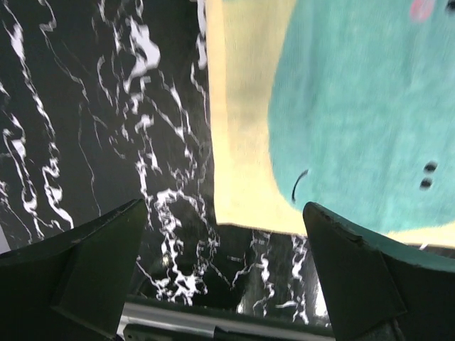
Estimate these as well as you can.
* **forward TCP travel left to the yellow towel located at (245, 28):** 0.137m
* **the yellow towel located at (245, 28) left-right relation to gripper:** Right
